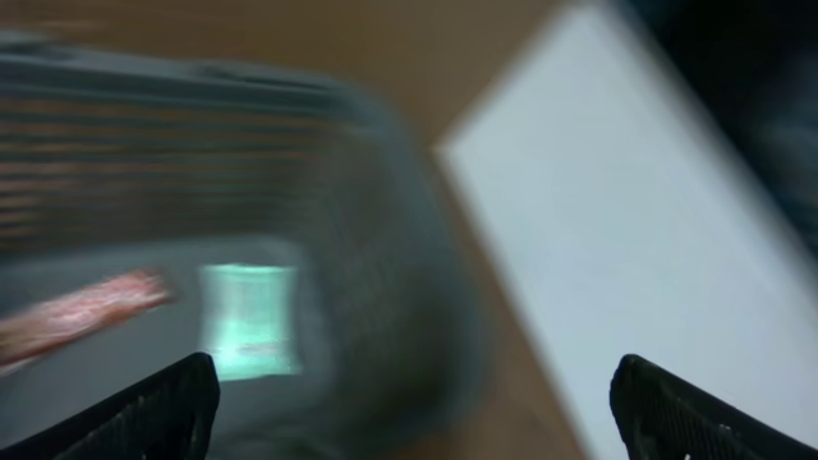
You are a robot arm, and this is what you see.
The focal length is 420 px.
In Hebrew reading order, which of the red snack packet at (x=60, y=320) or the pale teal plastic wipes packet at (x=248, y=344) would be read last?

the red snack packet

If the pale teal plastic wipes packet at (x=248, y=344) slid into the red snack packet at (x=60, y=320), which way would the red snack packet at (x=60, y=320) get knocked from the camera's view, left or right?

left

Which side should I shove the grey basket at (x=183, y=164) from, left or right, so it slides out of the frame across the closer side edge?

right

